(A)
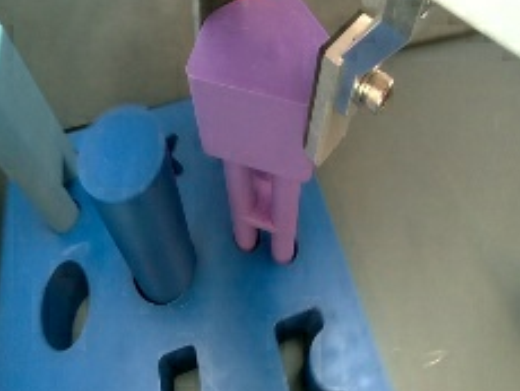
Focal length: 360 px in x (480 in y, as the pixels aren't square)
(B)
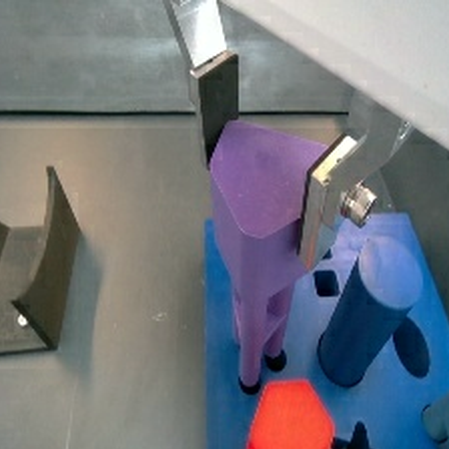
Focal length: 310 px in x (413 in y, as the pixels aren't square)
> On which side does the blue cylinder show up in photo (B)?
Right.
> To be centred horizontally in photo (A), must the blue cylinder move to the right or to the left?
Right.
